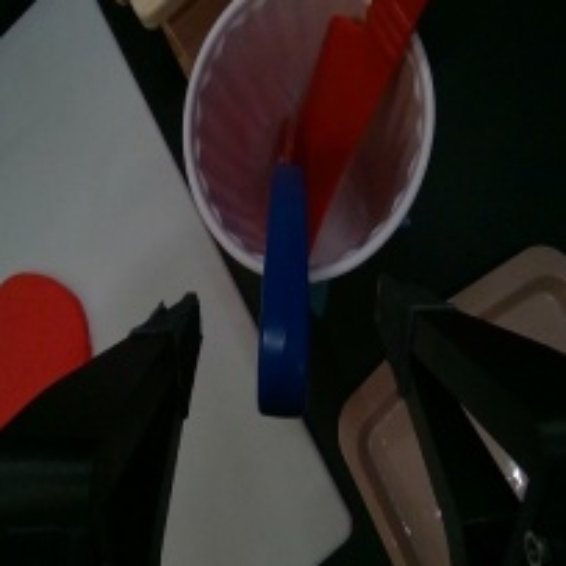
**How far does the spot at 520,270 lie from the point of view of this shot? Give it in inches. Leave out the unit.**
10

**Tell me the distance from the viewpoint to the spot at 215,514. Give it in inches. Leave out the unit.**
11

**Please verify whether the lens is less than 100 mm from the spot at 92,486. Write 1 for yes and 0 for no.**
1

